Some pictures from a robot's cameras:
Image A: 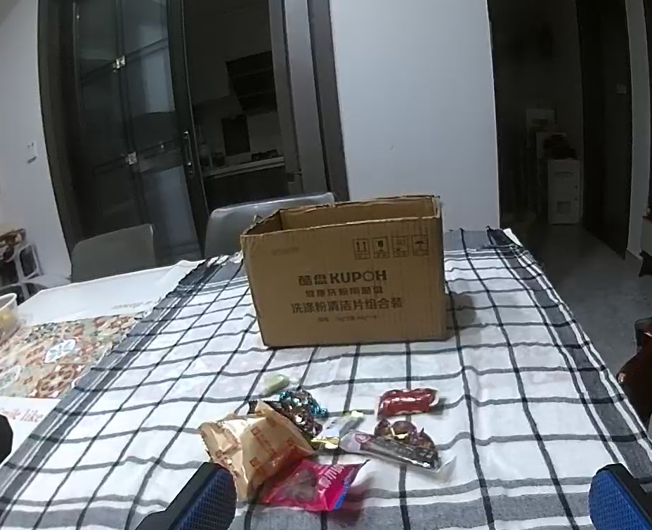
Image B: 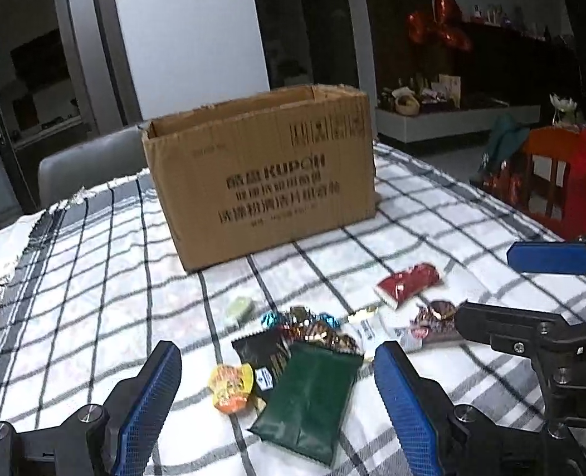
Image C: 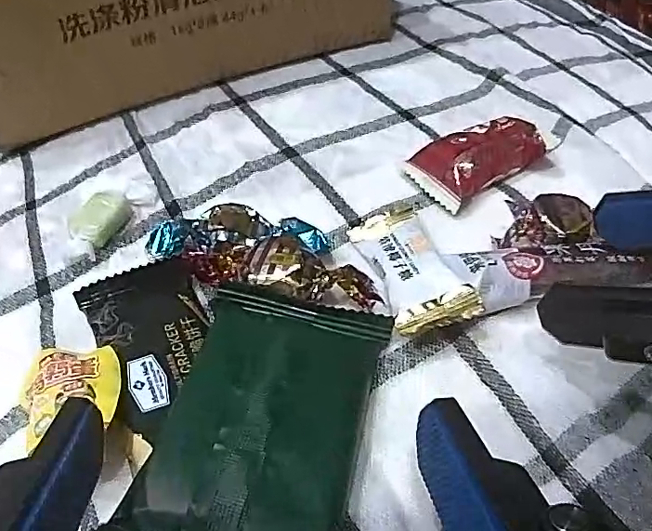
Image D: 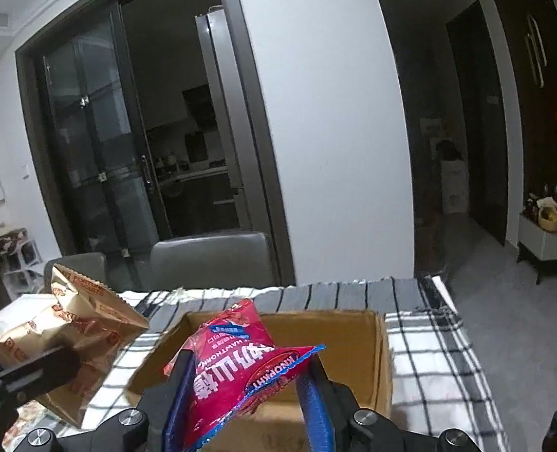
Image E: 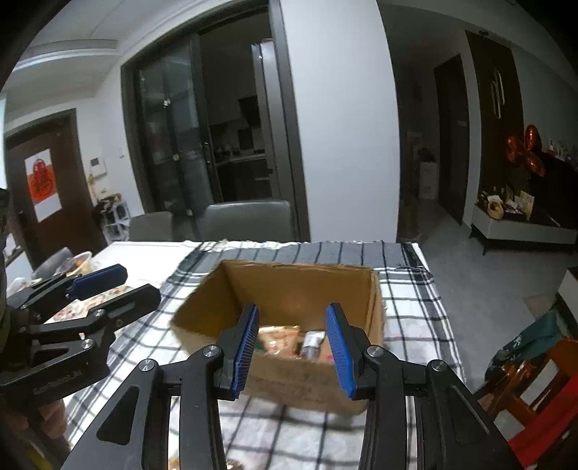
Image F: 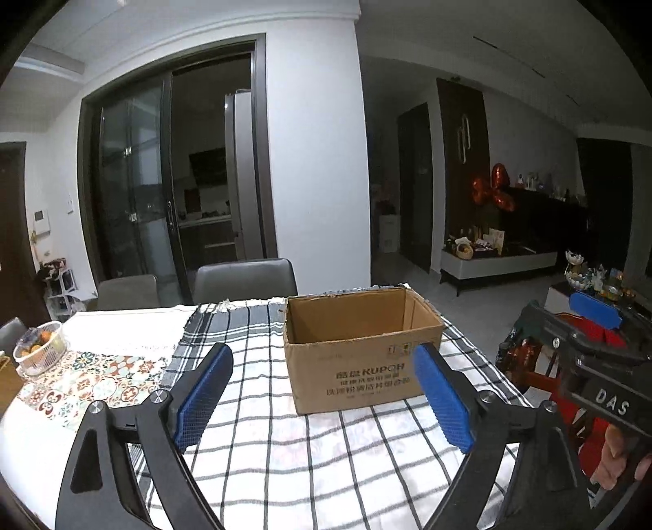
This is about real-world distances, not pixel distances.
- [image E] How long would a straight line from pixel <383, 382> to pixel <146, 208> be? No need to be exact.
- 2289 mm
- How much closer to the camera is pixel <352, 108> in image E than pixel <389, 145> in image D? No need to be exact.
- 231 mm
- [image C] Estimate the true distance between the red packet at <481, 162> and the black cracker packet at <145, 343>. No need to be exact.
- 138 mm
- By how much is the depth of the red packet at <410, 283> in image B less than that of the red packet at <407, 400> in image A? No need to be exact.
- 95 mm
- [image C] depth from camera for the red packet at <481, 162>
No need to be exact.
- 212 mm
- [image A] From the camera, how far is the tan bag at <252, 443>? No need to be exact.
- 311 mm
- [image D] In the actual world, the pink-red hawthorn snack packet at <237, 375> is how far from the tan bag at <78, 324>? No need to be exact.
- 90 mm
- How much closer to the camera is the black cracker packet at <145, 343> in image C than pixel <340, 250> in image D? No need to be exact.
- 1316 mm
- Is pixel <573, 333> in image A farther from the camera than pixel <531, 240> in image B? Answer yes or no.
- yes
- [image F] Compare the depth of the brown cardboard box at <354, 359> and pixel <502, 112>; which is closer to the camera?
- the brown cardboard box at <354, 359>
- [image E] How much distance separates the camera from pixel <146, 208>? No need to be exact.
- 1787 mm
